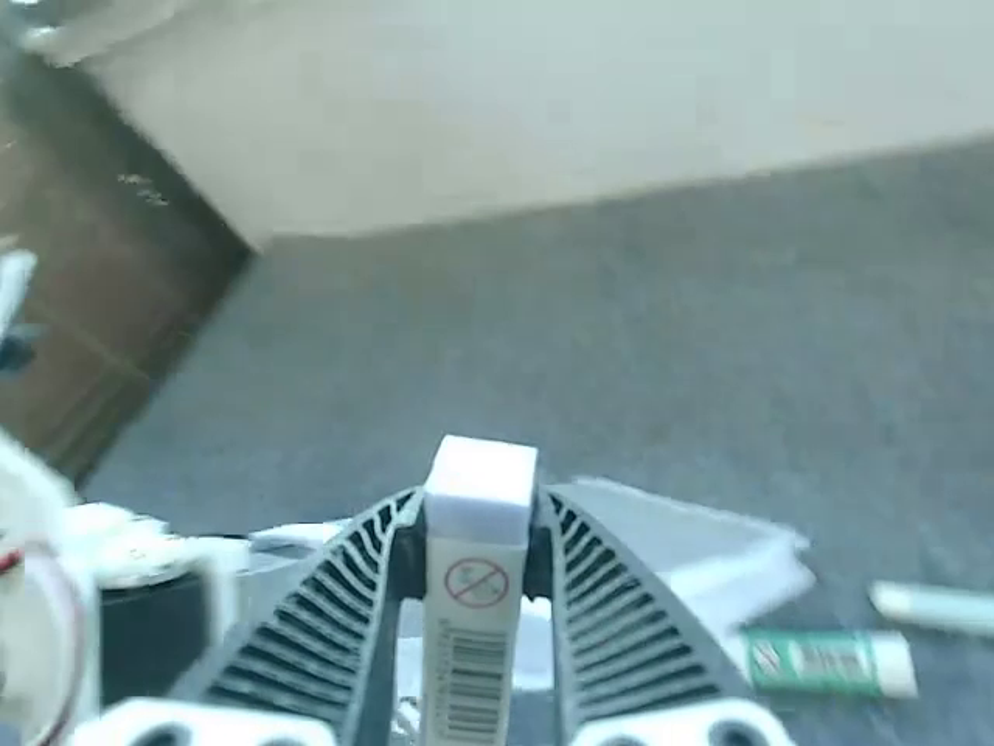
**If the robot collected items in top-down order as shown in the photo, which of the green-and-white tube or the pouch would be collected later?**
the green-and-white tube

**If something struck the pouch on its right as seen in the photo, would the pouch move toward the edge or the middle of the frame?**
the middle

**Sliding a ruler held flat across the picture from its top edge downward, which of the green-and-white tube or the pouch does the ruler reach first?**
the pouch

